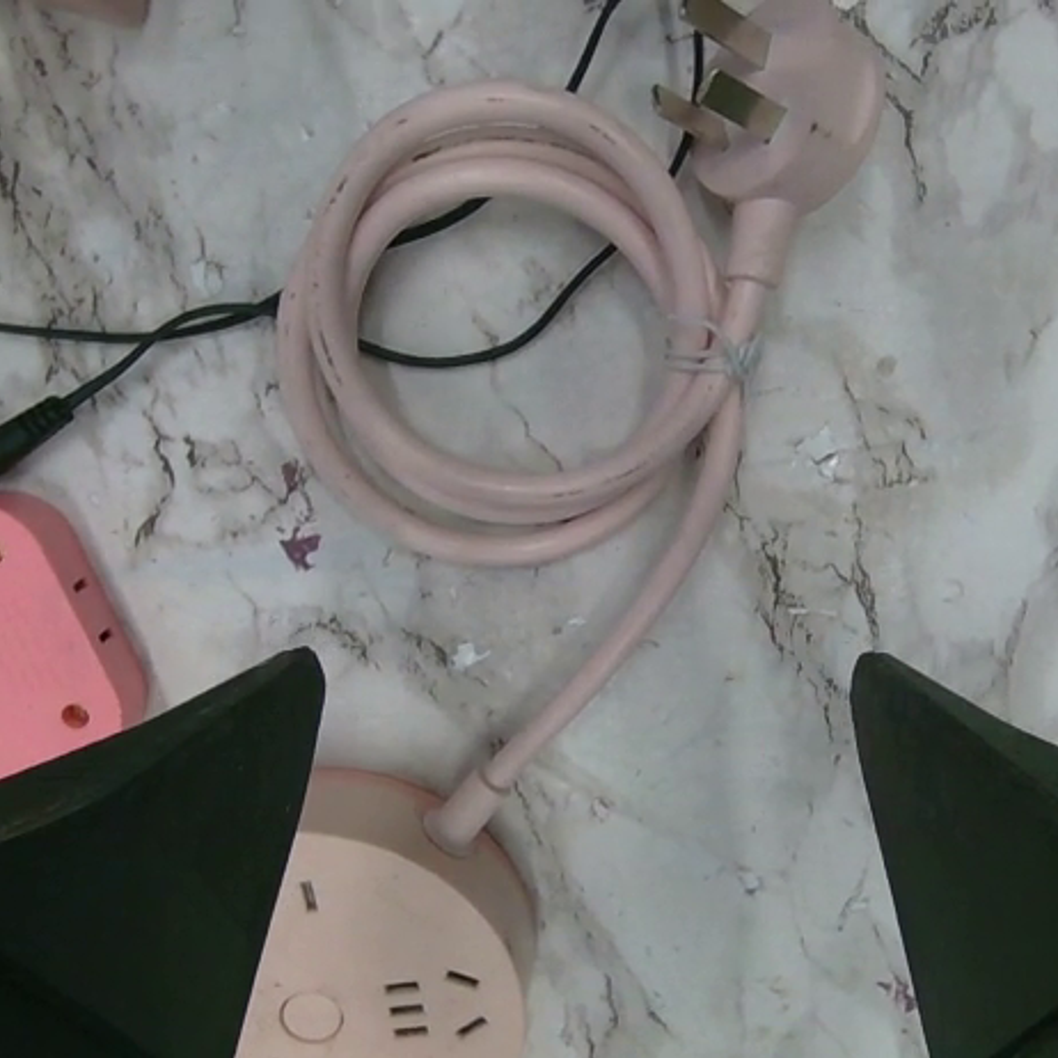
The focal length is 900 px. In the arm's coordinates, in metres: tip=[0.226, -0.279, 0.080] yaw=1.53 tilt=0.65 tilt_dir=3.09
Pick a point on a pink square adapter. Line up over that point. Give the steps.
Pink square adapter: at (10, 658)
Going straight down, the gripper lands at: (595, 579)
Offset right in the picture ≈ -0.128 m
Offset up in the picture ≈ -0.011 m
Picture right, in the arm's axes = (cos(yaw), sin(yaw)) = (cos(1.53), sin(1.53)) = (0.041, 0.999)
Picture up, in the arm's axes = (-sin(yaw), cos(yaw)) = (-0.999, 0.041)
Move = offset right · picture right + offset up · picture up = -0.128 · (0.041, 0.999) + (-0.011) · (-0.999, 0.041) = (0.006, -0.128) m
New position = tip + move = (0.226, -0.279) + (0.006, -0.128) = (0.232, -0.407) m
Distance to move = √(0.006² + (-0.128)²) = 0.128 m
Lined up to begin with (within 0.02 m)? 0.128 ≥ 0.02, so no
